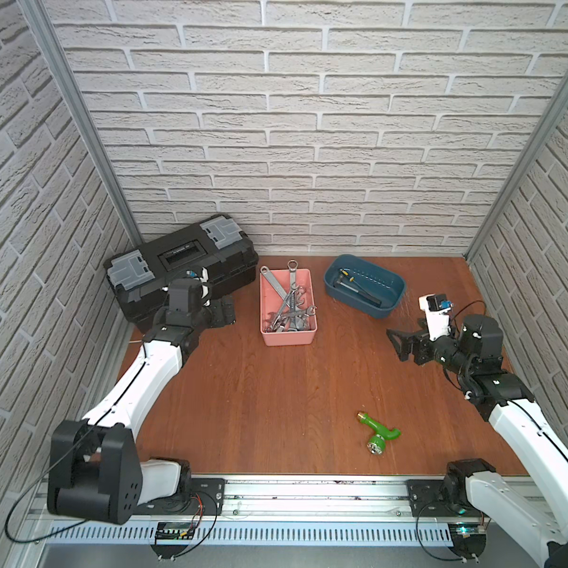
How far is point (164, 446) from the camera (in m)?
0.827
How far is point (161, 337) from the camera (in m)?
0.598
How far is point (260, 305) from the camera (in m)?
0.988
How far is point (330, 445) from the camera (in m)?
0.830
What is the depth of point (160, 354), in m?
0.559
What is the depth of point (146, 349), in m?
0.571
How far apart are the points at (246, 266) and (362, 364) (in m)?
0.447
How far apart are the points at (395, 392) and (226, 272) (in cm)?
58.0
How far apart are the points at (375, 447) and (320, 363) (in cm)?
26.0
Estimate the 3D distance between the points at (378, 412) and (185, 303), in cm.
56.7
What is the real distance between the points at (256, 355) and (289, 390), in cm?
13.9
